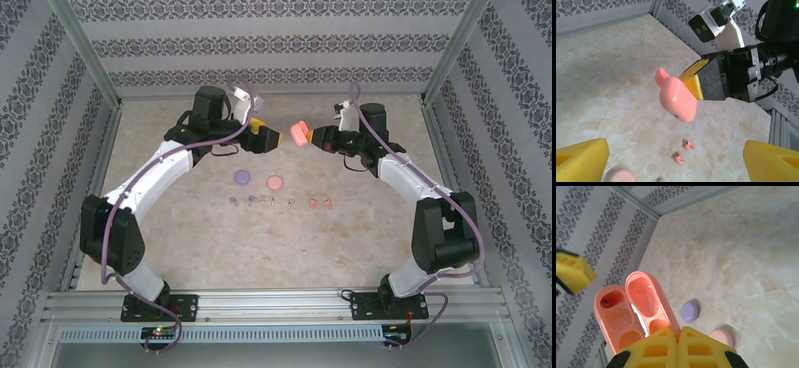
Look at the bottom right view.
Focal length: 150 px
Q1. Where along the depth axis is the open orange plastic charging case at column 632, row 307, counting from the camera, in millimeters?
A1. 112 mm

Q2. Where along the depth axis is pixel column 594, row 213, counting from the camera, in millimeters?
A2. 660 mm

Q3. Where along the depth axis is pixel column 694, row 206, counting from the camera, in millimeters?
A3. 534 mm

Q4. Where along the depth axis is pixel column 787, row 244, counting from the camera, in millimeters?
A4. 254 mm

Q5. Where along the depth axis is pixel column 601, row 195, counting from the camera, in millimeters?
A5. 663 mm

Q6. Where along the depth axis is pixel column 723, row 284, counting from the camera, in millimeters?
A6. 325 mm

